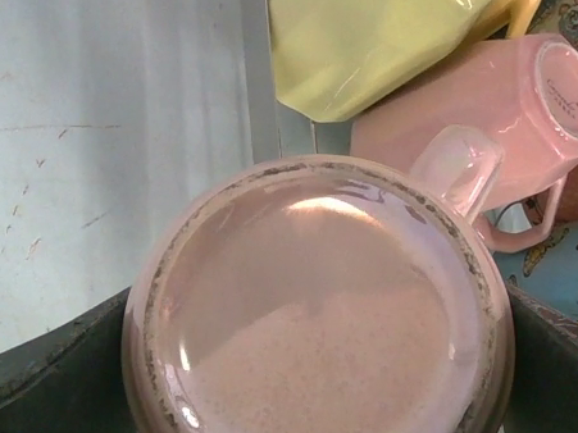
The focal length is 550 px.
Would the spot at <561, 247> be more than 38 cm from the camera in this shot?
No

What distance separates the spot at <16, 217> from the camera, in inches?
10.7 in

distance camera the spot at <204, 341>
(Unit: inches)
4.2 in

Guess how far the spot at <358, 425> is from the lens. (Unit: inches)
4.0 in

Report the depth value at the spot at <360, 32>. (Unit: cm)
23.4 cm

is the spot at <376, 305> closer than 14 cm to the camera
Yes

